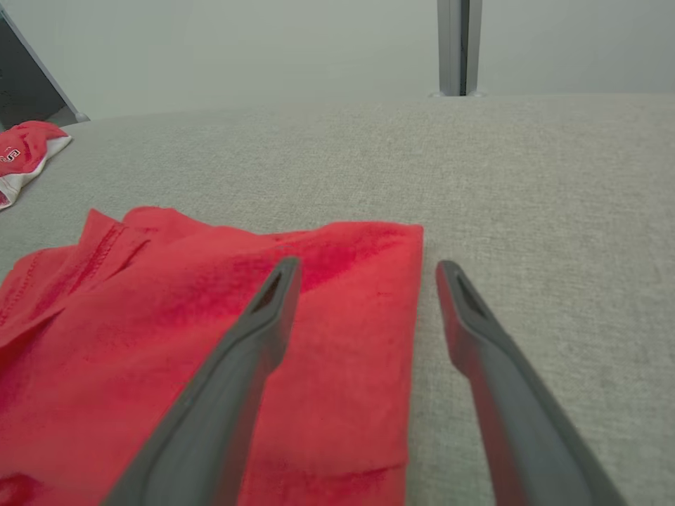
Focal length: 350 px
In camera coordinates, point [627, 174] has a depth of 18.2 centimeters.
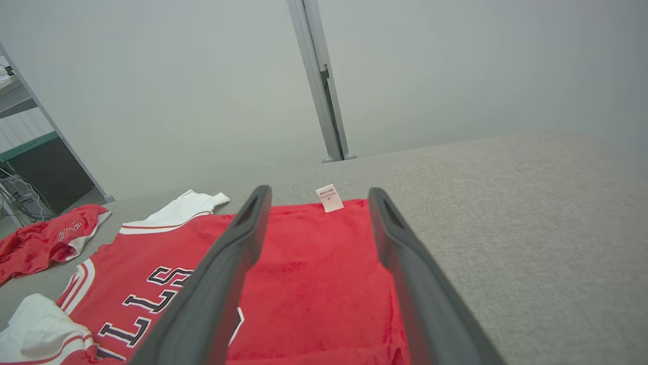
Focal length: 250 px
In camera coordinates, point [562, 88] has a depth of 55.9 centimeters.
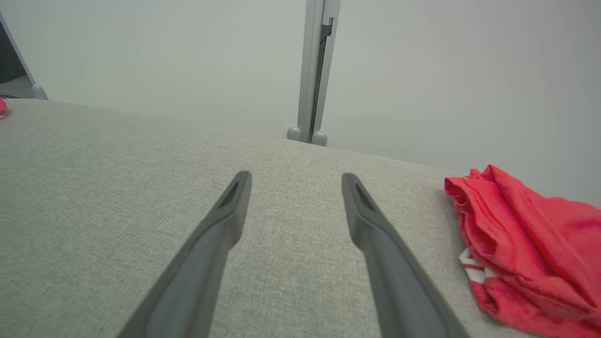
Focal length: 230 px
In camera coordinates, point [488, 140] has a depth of 50.7 centimeters.
